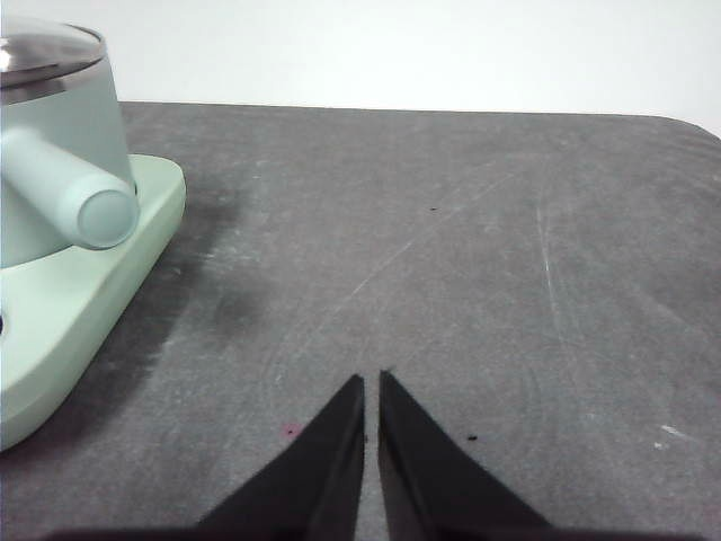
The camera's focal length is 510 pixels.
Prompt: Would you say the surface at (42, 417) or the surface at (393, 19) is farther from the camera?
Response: The surface at (393, 19).

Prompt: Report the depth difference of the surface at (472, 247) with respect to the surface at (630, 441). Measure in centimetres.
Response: Around 14.7 centimeters.

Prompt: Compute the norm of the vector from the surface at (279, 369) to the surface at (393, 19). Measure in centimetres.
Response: Around 51.3 centimeters.

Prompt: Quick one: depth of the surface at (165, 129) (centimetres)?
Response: Around 59.5 centimeters.

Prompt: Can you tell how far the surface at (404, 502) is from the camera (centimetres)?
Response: Around 8.6 centimeters.

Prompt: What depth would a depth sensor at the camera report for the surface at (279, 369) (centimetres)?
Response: Around 28.5 centimeters.

